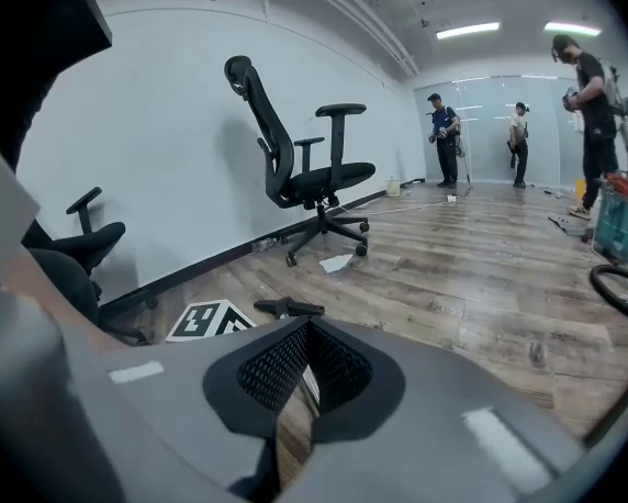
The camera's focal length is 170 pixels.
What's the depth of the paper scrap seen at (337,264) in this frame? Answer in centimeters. Roughly 80.5 centimetres
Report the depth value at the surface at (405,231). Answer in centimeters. Roughly 100.6 centimetres
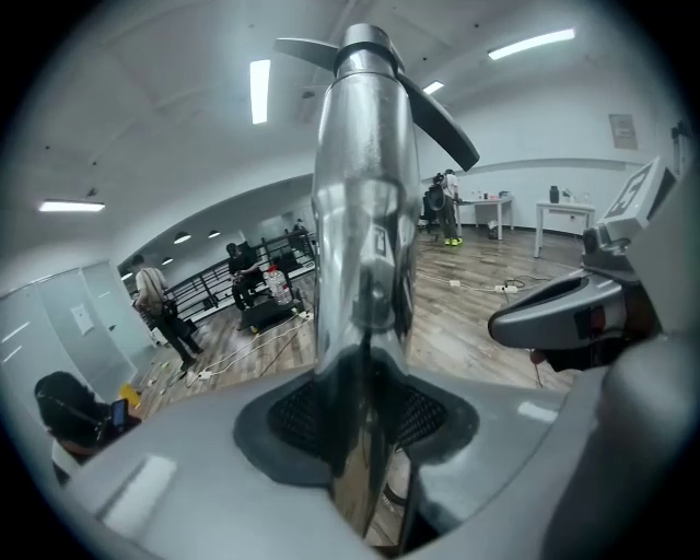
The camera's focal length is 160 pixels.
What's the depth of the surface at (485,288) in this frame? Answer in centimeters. Roughly 147.4 centimetres
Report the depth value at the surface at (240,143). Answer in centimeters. Roughly 239.6 centimetres
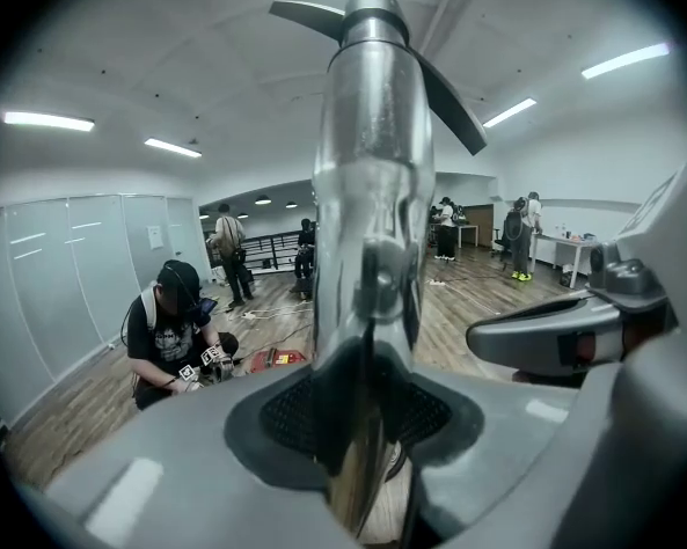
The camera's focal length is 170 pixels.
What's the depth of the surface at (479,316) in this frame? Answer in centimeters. Roughly 156.7 centimetres
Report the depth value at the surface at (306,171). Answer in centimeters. Roughly 358.0 centimetres
